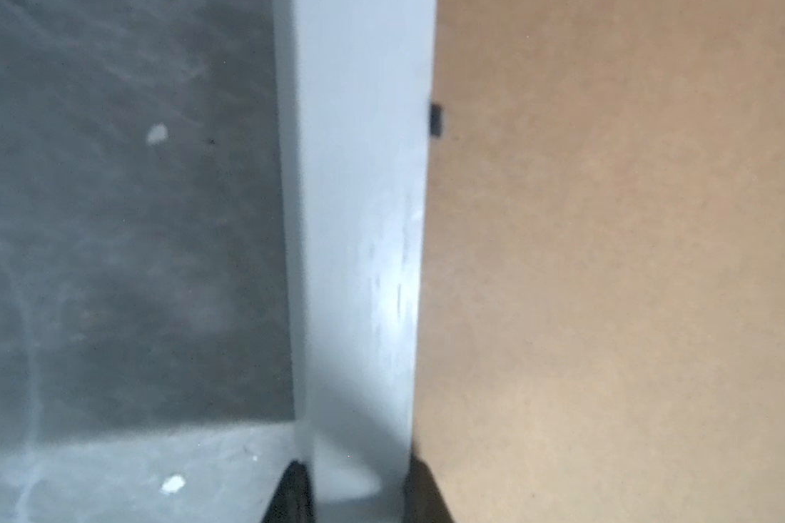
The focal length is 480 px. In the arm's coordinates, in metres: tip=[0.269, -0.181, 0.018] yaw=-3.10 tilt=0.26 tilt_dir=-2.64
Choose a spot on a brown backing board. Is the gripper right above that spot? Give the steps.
Brown backing board: at (746, 393)
Spot straight below the gripper: (358, 493)
Gap right in the image ≈ 0.098 m
Gap up in the image ≈ 0.003 m
Image right, in the arm's axes = (cos(yaw), sin(yaw)) = (cos(-3.10), sin(-3.10)) = (-0.999, -0.042)
Image up, in the arm's axes = (-sin(yaw), cos(yaw)) = (0.042, -0.999)
Move = gap right · image right + gap up · image up = 0.098 · (-0.999, -0.042) + 0.003 · (0.042, -0.999) = (-0.098, -0.007) m
New position = tip + move = (0.269, -0.181) + (-0.098, -0.007) = (0.171, -0.188) m
Distance to move = √((-0.098)² + (-0.007)²) = 0.098 m
Lined up (within 0.02 m)? 0.098 ≥ 0.02, so no
